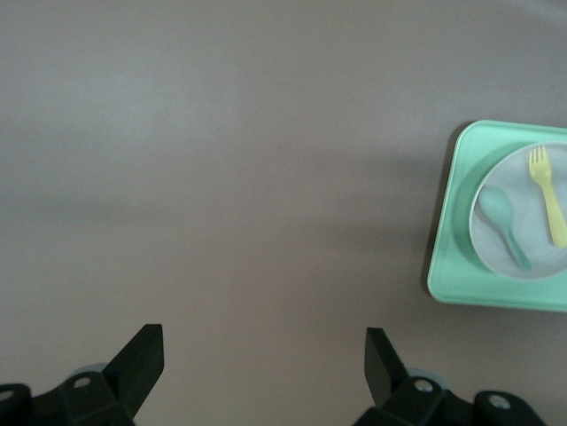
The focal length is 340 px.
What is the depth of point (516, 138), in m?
0.471
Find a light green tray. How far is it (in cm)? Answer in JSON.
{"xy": [457, 279], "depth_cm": 51.5}
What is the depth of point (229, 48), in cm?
43.9
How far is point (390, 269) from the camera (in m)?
0.514
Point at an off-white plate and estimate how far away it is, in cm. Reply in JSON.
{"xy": [508, 175], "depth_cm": 47.8}
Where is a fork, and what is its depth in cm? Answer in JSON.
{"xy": [538, 161], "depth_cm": 47.2}
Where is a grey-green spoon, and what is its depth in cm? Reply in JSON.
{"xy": [494, 204], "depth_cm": 48.8}
